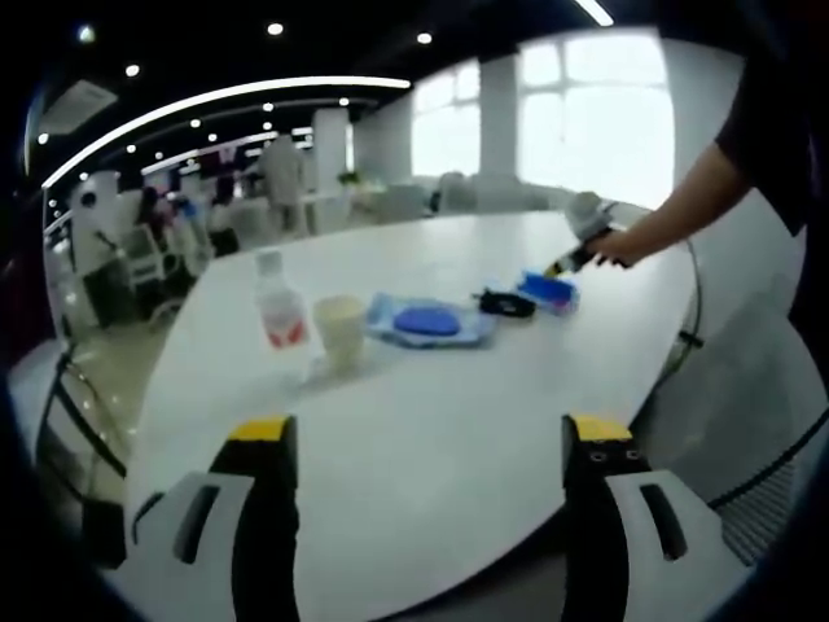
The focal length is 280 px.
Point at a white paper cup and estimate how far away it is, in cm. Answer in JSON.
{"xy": [338, 314], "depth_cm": 32.9}
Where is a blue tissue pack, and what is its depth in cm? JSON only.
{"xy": [409, 323], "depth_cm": 43.8}
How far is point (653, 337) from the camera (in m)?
0.396
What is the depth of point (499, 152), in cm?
286.0
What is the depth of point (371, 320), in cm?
44.2
